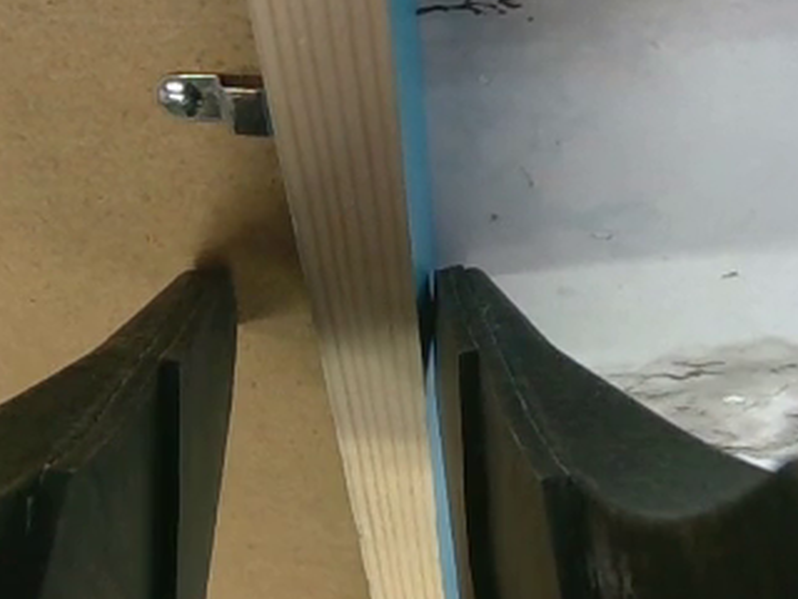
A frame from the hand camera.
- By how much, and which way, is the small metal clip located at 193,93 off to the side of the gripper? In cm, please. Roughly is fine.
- For the small metal clip located at 193,93: 2 cm to the left.
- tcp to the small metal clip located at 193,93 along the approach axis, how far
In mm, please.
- Approx. 14 mm.
